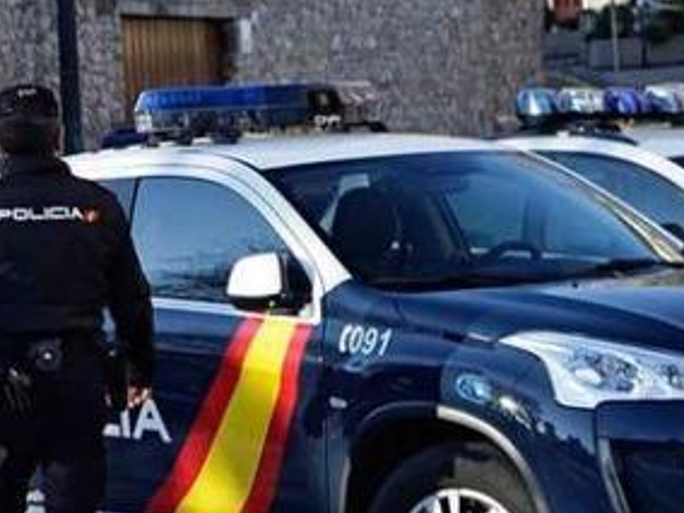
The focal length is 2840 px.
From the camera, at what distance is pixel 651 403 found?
8.26m

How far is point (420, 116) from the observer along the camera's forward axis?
125 feet

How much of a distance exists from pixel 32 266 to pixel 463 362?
4.37ft

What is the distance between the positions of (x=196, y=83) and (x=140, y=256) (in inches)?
952

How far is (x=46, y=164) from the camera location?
351 inches

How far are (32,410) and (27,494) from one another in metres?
0.96

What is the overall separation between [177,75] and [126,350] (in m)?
25.1

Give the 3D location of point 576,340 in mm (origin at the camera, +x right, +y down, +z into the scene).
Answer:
(697, 252, 8444)

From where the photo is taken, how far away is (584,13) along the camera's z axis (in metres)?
65.3

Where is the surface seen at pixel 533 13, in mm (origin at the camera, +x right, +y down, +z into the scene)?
(2717, -3462, 40325)

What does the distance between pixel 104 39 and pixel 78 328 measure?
77.4ft

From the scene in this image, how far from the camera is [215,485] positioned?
9.42 metres

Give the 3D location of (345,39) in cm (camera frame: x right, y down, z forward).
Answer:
(4, -277, 3633)

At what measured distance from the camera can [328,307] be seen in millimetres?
9130

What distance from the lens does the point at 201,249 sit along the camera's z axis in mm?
9842

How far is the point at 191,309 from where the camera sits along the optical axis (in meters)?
9.67

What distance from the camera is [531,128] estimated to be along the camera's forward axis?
16.5 meters

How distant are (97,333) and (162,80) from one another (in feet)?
81.8
